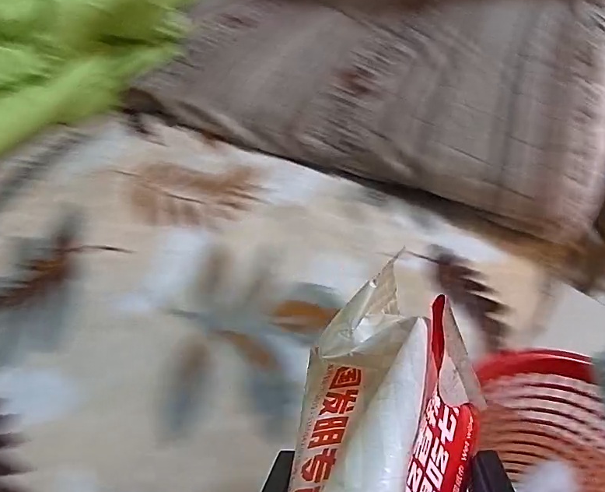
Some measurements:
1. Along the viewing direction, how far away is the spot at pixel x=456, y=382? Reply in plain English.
Roughly 4.3 in from the viewpoint.
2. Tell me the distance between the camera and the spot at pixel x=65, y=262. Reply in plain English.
13.9 in.
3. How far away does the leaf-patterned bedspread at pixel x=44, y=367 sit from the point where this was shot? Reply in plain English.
The leaf-patterned bedspread at pixel x=44, y=367 sits about 10.6 in away.
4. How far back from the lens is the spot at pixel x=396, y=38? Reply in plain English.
It's roughly 22.0 in from the lens.
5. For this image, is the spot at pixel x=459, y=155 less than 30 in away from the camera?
Yes
